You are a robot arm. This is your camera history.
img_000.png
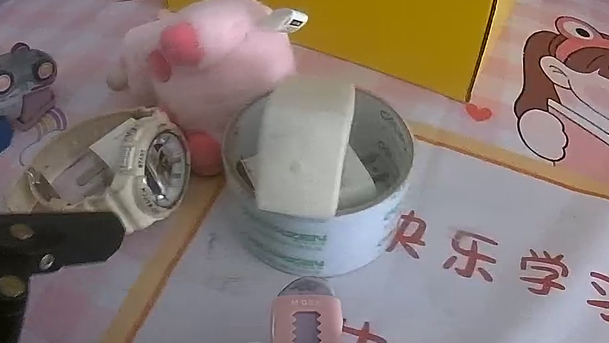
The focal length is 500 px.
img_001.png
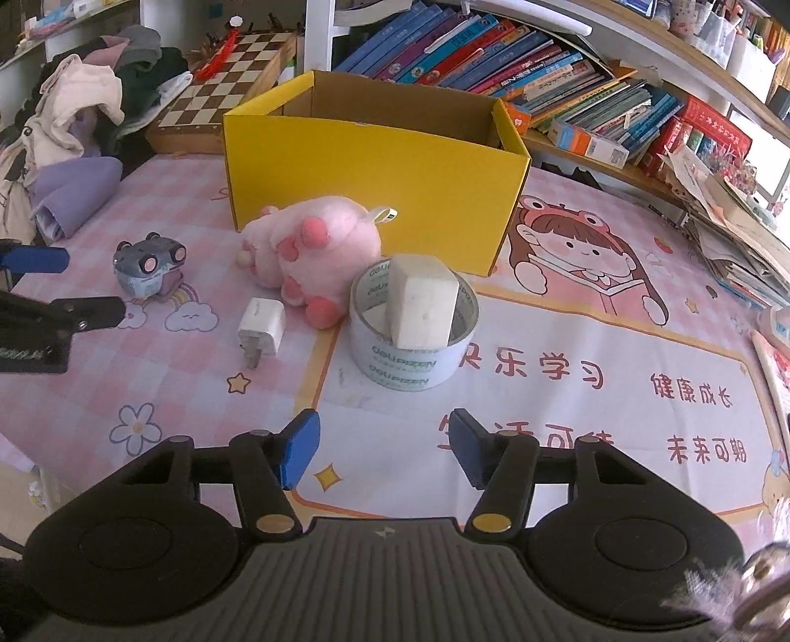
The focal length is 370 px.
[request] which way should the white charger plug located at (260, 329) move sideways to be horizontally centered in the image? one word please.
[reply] right
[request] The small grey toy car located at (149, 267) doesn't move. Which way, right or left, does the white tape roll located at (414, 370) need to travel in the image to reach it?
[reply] left
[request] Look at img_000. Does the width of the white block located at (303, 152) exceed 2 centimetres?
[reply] yes
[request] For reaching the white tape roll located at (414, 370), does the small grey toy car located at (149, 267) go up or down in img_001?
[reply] down
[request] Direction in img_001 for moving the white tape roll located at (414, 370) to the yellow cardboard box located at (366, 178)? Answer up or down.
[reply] up
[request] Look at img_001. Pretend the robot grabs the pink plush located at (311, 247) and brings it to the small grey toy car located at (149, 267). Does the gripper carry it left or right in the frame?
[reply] left
